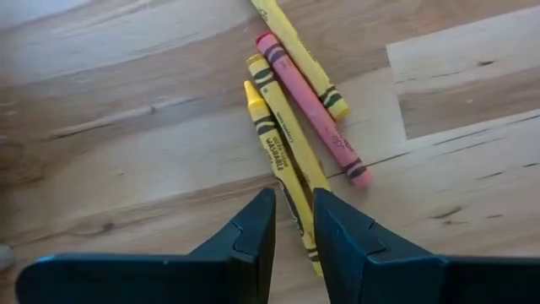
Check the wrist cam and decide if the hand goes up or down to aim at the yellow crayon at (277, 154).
Up
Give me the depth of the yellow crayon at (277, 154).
Around 12 cm
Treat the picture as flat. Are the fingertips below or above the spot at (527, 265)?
Above
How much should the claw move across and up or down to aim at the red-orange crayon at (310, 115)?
Right: 1 cm; up: 3 cm
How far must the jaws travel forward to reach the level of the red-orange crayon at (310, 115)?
Around 2 cm
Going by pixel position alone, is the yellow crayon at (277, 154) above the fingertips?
Yes
